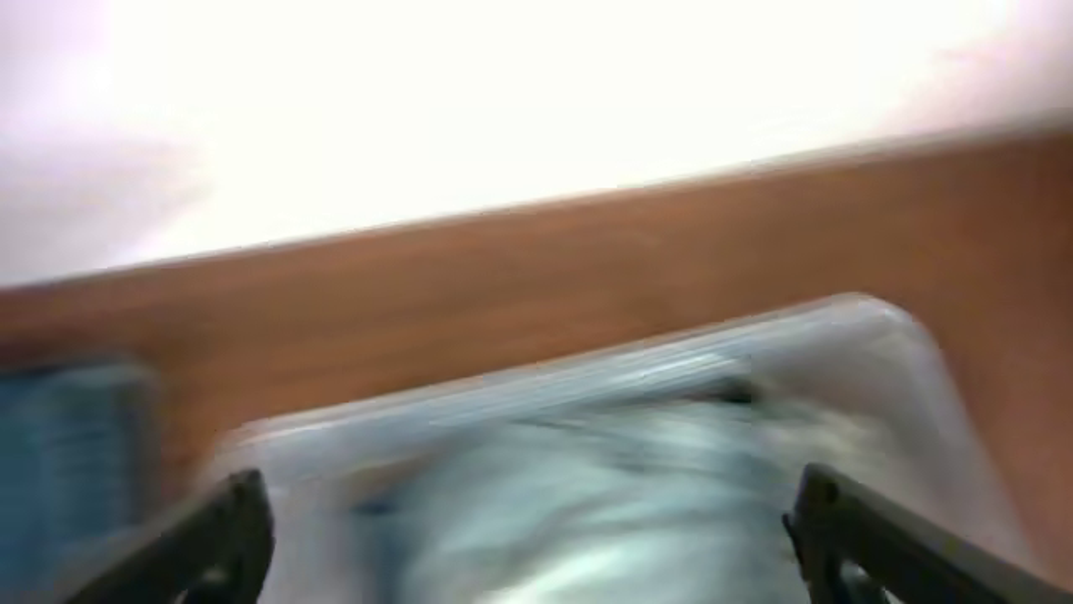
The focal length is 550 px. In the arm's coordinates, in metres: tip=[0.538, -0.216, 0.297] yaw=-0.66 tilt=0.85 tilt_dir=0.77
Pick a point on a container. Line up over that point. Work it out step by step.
Container: at (322, 460)
Where the gripper would land: (466, 512)
Error right in the picture ≈ -0.099 m
Error up in the picture ≈ 0.033 m
Picture right, in the arm's axes = (cos(yaw), sin(yaw)) = (cos(-0.66), sin(-0.66)) = (0.790, -0.613)
Picture up, in the arm's axes = (-sin(yaw), cos(yaw)) = (0.613, 0.790)
Move = error right × picture right + error up × picture up = -0.099 × (0.790, -0.613) + 0.033 × (0.613, 0.790) = (-0.058, 0.087) m
New position = tip + move = (0.538, -0.216) + (-0.058, 0.087) = (0.480, -0.129) m
Length of the move = √((-0.058)² + 0.087²) = 0.105 m
Lined up before moving (within 0.02 m)? 0.105 ≥ 0.02, so no
